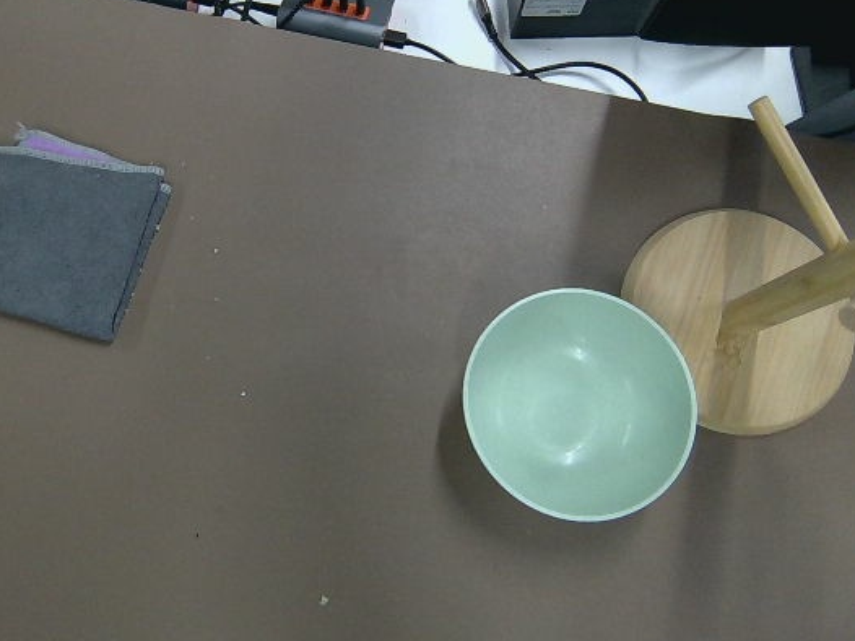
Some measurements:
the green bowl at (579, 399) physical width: 13.3 cm.
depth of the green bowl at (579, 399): 47.6 cm.
